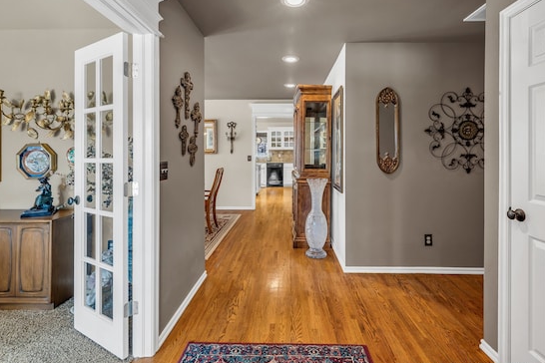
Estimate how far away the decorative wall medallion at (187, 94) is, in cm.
241.6
